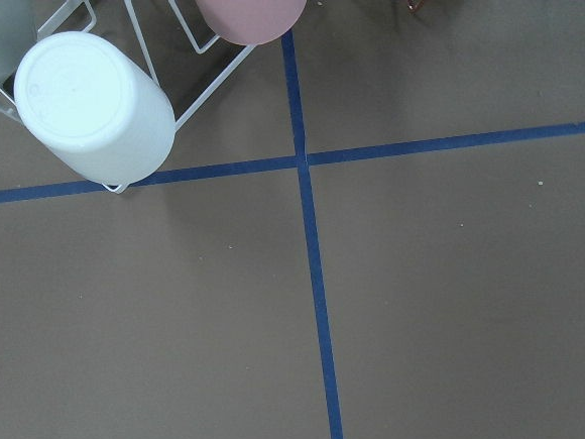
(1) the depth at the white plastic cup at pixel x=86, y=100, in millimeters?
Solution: Close to 221 millimeters.
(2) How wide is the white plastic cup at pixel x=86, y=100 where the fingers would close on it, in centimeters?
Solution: Close to 5.8 centimeters.
